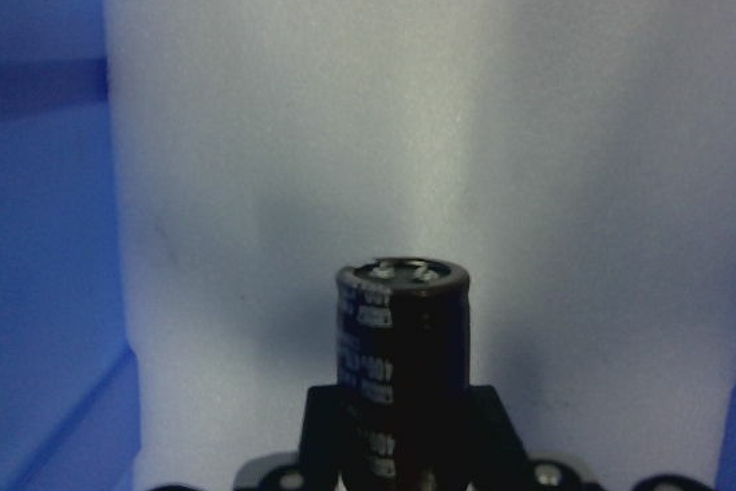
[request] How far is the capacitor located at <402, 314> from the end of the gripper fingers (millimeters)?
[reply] 48
